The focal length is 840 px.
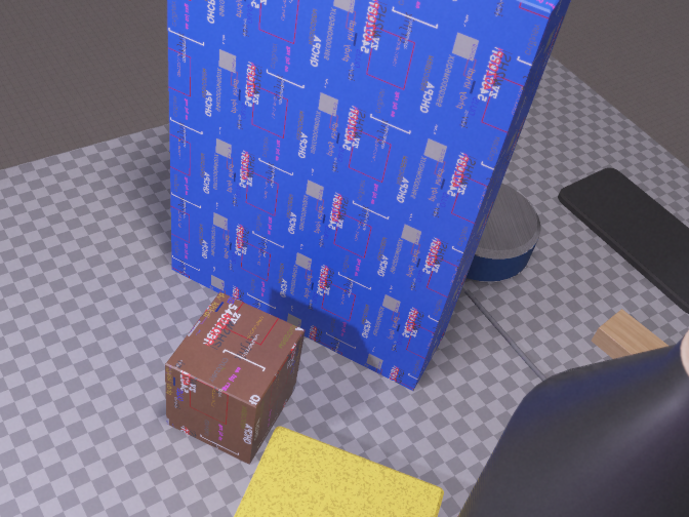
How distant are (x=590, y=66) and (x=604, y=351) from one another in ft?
6.561

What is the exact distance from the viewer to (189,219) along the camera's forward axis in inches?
21.63

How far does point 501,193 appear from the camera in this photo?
64.9 cm

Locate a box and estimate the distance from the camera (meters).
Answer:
(233,376), 0.468 meters

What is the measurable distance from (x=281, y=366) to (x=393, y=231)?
0.326 ft

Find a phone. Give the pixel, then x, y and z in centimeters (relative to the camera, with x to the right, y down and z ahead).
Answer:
(651, 239), at (24.6, -1.5, 67.8)

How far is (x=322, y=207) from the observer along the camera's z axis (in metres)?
0.485

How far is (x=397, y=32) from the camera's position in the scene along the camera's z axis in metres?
0.387

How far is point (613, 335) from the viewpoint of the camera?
59.2 centimetres

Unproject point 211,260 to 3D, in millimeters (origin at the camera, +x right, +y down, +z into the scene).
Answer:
(-90, 1, 567)

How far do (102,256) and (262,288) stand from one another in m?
0.125

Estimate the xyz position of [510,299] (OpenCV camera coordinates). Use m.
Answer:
(0.123, 0.030, 0.624)

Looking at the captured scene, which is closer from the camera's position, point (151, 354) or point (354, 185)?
point (354, 185)

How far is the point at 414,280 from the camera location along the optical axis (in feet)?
1.600

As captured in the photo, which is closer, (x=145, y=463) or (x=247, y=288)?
(x=145, y=463)

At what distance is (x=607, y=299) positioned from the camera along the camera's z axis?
2.094 feet

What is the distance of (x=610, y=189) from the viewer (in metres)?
0.713

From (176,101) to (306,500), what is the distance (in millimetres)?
237

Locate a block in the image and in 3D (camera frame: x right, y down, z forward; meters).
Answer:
(624,336), at (0.197, 0.055, 0.593)

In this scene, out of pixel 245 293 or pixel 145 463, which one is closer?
pixel 145 463
